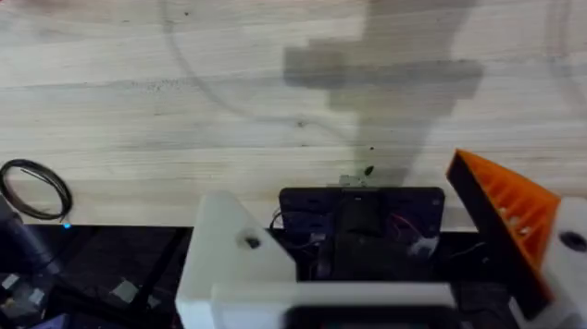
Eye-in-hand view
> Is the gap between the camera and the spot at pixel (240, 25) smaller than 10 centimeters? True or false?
false
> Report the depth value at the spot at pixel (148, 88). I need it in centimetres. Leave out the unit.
38.8
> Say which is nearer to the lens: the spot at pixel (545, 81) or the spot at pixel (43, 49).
spot at pixel (545, 81)
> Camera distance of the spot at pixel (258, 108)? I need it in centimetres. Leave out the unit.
38.0
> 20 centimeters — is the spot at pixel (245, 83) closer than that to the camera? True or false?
false
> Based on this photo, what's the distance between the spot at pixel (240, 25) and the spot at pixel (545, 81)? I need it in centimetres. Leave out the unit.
30.3
